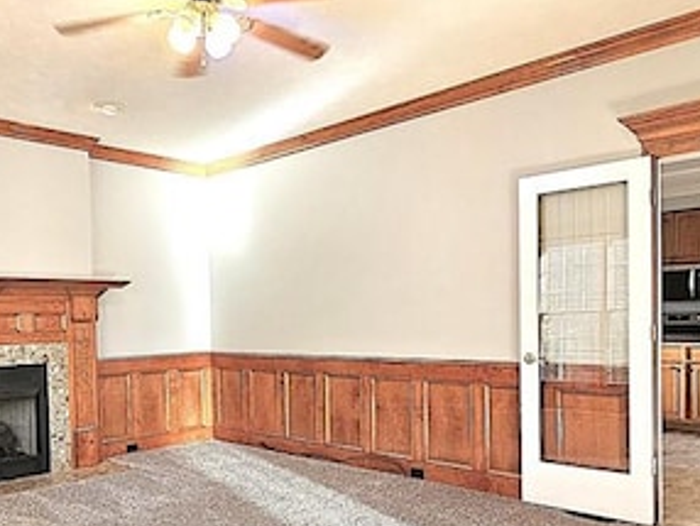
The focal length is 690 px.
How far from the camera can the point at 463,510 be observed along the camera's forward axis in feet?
13.1

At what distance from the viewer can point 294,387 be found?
18.7ft

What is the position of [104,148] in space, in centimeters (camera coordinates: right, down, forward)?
(-207, -94, 582)

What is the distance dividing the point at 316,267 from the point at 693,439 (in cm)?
388

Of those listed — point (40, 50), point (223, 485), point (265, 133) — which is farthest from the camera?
point (265, 133)

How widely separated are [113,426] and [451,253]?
320 cm

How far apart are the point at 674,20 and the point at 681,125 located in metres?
0.53

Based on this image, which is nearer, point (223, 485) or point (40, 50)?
point (40, 50)

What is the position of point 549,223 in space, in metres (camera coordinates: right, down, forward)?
(1.19, -0.21, 4.23)

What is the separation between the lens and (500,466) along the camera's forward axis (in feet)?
14.3

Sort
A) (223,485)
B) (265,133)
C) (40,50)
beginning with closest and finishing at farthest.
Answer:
(40,50)
(223,485)
(265,133)

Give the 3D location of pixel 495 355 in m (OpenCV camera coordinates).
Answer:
(0.94, 0.62, 4.47)

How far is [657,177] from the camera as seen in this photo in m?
3.83

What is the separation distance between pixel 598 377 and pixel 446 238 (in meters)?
1.37

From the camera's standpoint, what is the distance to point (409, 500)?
13.8 ft

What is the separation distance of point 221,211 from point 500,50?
3.23 meters

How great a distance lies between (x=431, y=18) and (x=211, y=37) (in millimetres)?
1219

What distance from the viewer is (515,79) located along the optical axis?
14.4 feet

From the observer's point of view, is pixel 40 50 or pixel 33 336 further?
pixel 33 336

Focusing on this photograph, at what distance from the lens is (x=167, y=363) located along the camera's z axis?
241 inches

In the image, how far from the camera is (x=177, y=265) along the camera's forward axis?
20.8 feet

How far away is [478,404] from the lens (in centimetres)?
450

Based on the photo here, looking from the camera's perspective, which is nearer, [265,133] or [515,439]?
[515,439]
